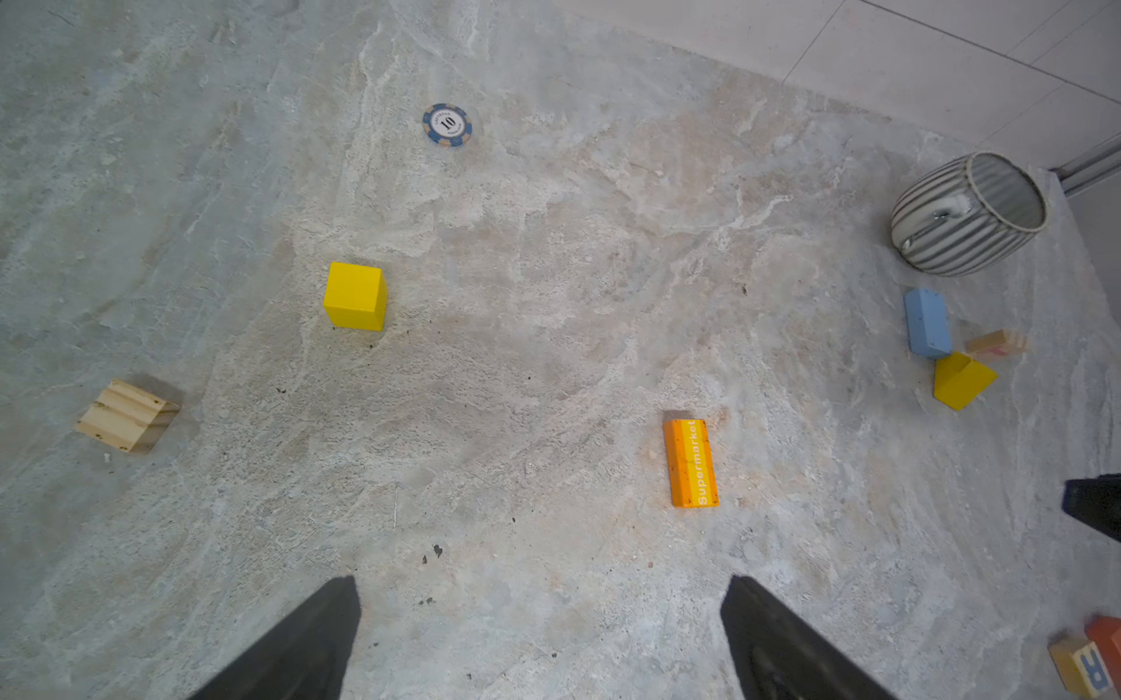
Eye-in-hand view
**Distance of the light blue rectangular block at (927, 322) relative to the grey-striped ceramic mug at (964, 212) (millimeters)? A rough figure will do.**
92

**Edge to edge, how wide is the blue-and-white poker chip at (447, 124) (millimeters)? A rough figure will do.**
40

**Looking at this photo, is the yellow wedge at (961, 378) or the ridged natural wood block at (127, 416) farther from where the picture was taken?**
yellow wedge

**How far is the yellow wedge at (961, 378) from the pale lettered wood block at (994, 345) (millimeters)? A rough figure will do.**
62

